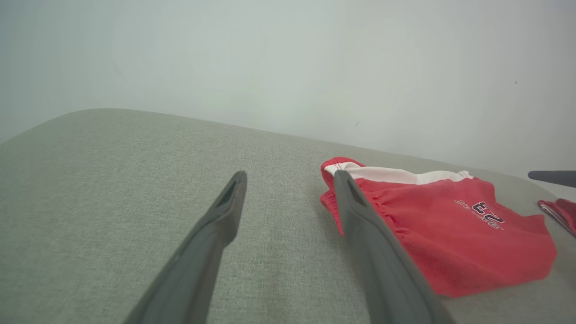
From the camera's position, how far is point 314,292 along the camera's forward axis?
0.562ft

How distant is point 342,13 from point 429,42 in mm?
219

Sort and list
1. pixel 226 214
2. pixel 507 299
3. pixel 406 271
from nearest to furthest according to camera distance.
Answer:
1. pixel 406 271
2. pixel 226 214
3. pixel 507 299

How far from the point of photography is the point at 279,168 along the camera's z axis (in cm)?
29.2

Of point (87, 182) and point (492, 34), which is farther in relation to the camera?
point (492, 34)

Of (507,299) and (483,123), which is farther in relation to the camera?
(483,123)

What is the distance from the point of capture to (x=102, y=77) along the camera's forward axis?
0.484 meters

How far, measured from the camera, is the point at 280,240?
7.93 inches

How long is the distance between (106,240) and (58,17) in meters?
0.562

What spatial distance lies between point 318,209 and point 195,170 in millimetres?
151

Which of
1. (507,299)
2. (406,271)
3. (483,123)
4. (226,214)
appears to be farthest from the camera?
(483,123)

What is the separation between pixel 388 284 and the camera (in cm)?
6.1

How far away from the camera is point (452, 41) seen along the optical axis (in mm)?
487

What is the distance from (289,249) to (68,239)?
182mm

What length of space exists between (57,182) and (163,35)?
0.394 meters

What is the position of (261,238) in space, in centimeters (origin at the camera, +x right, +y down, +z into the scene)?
(-2.6, 6.1, 19.9)

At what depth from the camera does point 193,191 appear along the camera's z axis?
0.229 m

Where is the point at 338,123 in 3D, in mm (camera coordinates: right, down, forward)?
(132, -129, 582)

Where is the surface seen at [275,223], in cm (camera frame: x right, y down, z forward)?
(-1.4, 5.2, 21.5)

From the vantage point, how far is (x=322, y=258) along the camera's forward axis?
194mm

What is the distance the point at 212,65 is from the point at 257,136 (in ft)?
0.813

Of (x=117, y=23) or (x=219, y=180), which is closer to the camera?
(x=219, y=180)

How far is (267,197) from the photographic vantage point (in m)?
0.243
